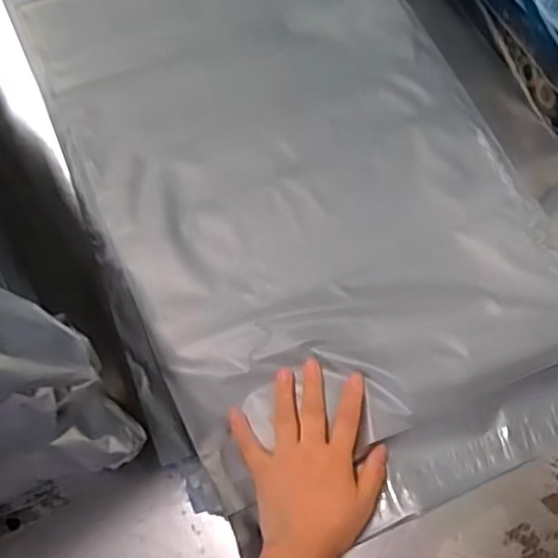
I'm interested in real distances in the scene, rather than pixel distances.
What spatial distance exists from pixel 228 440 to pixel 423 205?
0.274 metres

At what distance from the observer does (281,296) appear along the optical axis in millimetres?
599

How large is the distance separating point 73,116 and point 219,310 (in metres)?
0.242

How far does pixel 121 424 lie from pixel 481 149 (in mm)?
403

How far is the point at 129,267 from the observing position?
24.40 inches

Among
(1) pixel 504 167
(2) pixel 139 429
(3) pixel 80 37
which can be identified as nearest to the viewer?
(2) pixel 139 429

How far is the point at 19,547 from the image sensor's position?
566 millimetres

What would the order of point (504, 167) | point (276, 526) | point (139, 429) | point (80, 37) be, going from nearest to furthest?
point (276, 526)
point (139, 429)
point (504, 167)
point (80, 37)

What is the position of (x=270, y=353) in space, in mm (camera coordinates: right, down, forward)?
(-5, 66, 577)

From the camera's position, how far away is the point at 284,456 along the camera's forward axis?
53.6 cm

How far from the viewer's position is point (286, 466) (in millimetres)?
531

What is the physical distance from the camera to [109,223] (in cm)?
63.9

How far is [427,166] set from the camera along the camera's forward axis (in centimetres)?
61.7

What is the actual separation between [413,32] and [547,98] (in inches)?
6.02

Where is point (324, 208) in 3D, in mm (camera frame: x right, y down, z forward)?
(46, -64, 622)

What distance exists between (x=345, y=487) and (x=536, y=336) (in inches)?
8.30

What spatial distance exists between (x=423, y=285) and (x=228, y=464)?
0.229 metres

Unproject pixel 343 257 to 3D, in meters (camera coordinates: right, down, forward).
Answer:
(0.062, -0.018, 0.606)

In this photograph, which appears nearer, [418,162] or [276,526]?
[276,526]

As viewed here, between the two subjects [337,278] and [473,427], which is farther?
[337,278]

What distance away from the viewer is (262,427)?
0.560m

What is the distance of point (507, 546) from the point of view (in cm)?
50.9
